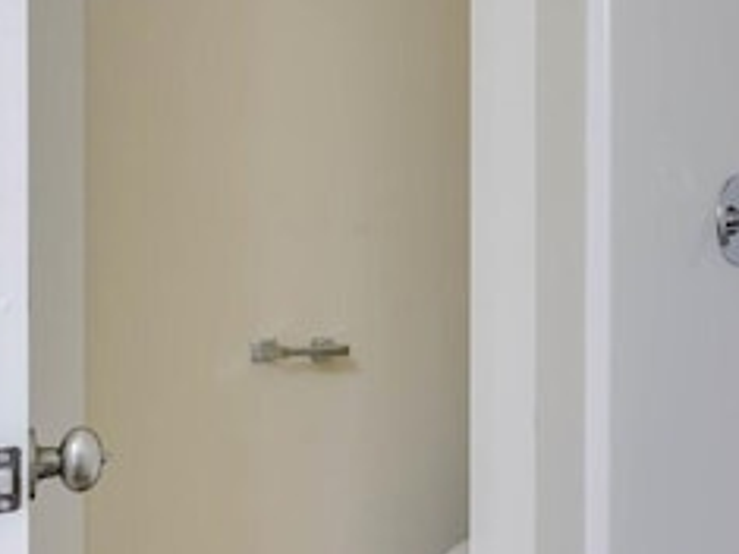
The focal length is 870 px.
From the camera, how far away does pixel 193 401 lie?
1.73 meters

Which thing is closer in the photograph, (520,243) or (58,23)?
(520,243)

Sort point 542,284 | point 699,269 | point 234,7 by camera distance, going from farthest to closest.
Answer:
1. point 234,7
2. point 699,269
3. point 542,284

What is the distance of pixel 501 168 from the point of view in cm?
119

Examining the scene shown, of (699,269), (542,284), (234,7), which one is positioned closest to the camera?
(542,284)

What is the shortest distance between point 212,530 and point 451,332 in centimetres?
75

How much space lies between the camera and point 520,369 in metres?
1.17

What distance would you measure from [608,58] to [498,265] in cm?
34

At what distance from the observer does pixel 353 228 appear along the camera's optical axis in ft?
6.50

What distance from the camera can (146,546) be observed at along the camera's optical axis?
1.67m

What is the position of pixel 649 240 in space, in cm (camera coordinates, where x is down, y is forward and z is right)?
(-6, 129, 44)

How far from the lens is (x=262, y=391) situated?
1.83 metres

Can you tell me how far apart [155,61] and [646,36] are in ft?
2.87

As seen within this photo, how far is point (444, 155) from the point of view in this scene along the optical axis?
2.17 meters

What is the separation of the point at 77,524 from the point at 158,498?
0.15m

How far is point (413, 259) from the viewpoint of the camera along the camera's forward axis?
2.11 metres

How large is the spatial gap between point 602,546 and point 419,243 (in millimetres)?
1033

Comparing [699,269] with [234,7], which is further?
[234,7]

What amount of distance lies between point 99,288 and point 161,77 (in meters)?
0.39

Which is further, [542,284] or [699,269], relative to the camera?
[699,269]

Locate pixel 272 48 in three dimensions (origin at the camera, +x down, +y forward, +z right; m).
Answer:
(-0.45, 1.84, -0.17)

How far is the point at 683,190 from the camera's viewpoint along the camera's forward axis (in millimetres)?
1360

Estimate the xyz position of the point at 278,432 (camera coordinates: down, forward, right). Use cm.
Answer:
(32, 186, -17)
